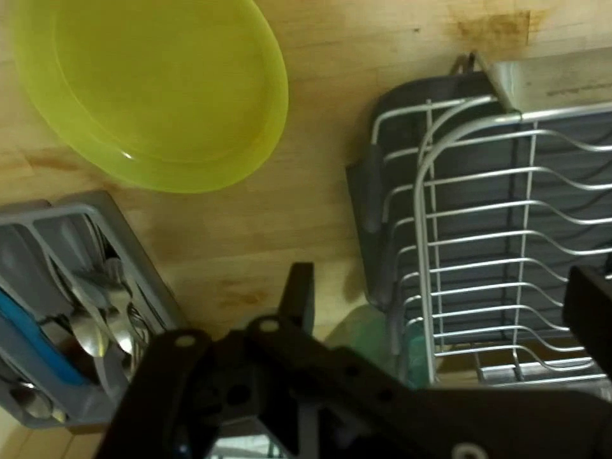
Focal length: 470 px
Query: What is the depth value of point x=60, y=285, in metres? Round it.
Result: The camera is 0.49 m from point x=60, y=285.
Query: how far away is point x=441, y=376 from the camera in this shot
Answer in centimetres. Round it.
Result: It's 48 cm away.
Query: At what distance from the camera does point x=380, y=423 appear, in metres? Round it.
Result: Around 0.08 m.
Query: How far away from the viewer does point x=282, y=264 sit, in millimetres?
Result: About 474 mm.
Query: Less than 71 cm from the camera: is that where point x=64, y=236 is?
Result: yep
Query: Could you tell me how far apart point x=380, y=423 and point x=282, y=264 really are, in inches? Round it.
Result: My estimate is 16 in.
